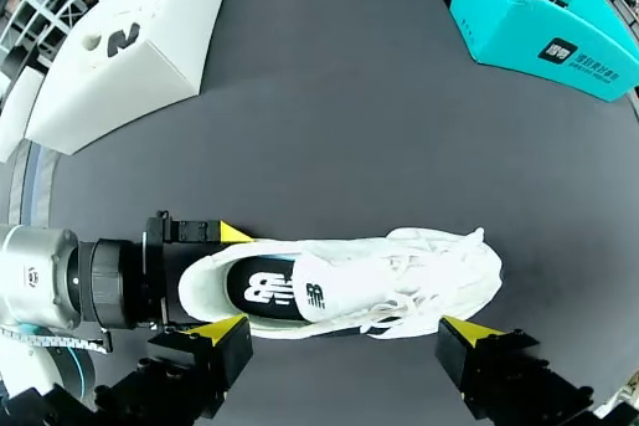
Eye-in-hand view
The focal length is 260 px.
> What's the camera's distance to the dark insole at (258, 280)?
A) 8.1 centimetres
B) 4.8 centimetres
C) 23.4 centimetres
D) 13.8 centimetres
C
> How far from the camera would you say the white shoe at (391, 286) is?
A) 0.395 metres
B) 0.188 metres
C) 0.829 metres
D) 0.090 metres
B
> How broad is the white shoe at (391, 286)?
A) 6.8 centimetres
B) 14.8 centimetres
A
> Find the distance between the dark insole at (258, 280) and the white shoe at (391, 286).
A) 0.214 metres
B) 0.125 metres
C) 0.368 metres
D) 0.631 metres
B
